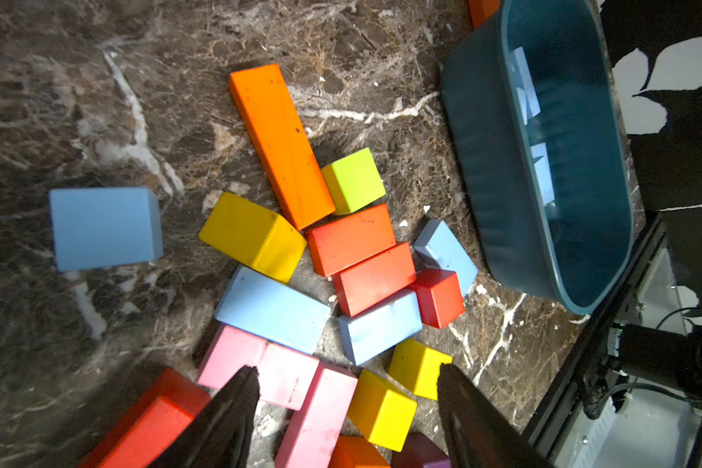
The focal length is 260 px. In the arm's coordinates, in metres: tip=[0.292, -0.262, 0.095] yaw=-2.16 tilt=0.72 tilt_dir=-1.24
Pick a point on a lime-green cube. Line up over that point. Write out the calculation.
Lime-green cube: at (351, 174)
Spot straight below the gripper: (292, 329)
Gap right in the image ≈ 0.030 m
Gap up in the image ≈ 0.085 m
Image right, in the arm's axes = (cos(yaw), sin(yaw)) = (cos(-2.16), sin(-2.16)) = (-0.556, -0.831)
Image up, in the arm's axes = (-sin(yaw), cos(yaw)) = (0.831, -0.556)
Move = gap right × image right + gap up × image up = 0.030 × (-0.556, -0.831) + 0.085 × (0.831, -0.556) = (0.054, -0.072) m
Goal = tip + move = (0.292, -0.262) + (0.054, -0.072) = (0.346, -0.334) m
Length of the move = √(0.054² + (-0.072)²) = 0.090 m
Lined up already (within 0.02 m)? 0.090 ≥ 0.02, so no
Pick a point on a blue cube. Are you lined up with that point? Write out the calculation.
Blue cube: at (437, 246)
Spot straight below the gripper: (292, 329)
Gap right in the image ≈ 0.116 m
Gap up in the image ≈ 0.045 m
Image right, in the arm's axes = (cos(yaw), sin(yaw)) = (cos(-2.16), sin(-2.16)) = (-0.556, -0.831)
Image up, in the arm's axes = (-sin(yaw), cos(yaw)) = (0.831, -0.556)
Move = gap right × image right + gap up × image up = 0.116 × (-0.556, -0.831) + 0.045 × (0.831, -0.556) = (-0.027, -0.121) m
Goal = tip + move = (0.292, -0.262) + (-0.027, -0.121) = (0.265, -0.383) m
Length of the move = √((-0.027)² + (-0.121)²) = 0.124 m
Lined up (within 0.02 m)? 0.124 ≥ 0.02, so no
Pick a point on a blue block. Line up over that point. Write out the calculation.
Blue block: at (105, 221)
Spot straight below the gripper: (292, 329)
Gap right in the image ≈ -0.082 m
Gap up in the image ≈ 0.054 m
Image right, in the arm's axes = (cos(yaw), sin(yaw)) = (cos(-2.16), sin(-2.16)) = (-0.556, -0.831)
Image up, in the arm's axes = (-sin(yaw), cos(yaw)) = (0.831, -0.556)
Move = gap right × image right + gap up × image up = -0.082 × (-0.556, -0.831) + 0.054 × (0.831, -0.556) = (0.090, 0.038) m
Goal = tip + move = (0.292, -0.262) + (0.090, 0.038) = (0.382, -0.224) m
Length of the move = √(0.090² + 0.038²) = 0.098 m
Lined up already (within 0.02 m)? 0.098 ≥ 0.02, so no
